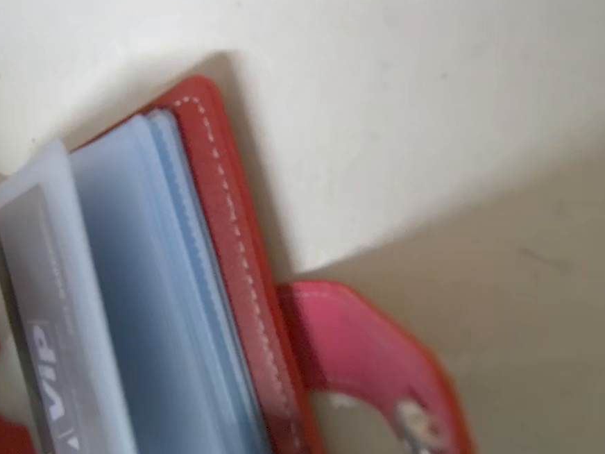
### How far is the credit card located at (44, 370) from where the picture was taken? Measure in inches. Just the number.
4.7

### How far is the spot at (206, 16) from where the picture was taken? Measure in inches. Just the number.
3.3

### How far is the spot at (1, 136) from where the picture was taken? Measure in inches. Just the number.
4.6

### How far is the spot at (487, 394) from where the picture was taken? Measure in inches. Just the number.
3.2

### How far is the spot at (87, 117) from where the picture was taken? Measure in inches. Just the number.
4.0

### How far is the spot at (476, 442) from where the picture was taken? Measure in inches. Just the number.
3.3

